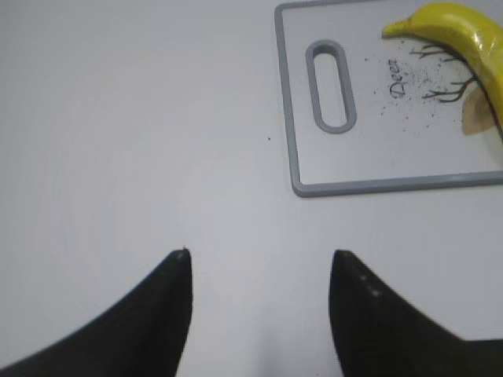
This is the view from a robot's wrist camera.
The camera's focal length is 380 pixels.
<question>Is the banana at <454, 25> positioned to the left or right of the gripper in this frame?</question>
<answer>Right.</answer>
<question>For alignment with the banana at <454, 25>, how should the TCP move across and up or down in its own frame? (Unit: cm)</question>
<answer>18.6 cm right, 7.8 cm up.</answer>
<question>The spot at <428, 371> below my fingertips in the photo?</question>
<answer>Yes.</answer>
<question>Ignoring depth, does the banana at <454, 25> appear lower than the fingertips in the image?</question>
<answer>No.</answer>
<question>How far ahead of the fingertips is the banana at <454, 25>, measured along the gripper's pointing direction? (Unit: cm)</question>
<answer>Approximately 29.6 cm.</answer>
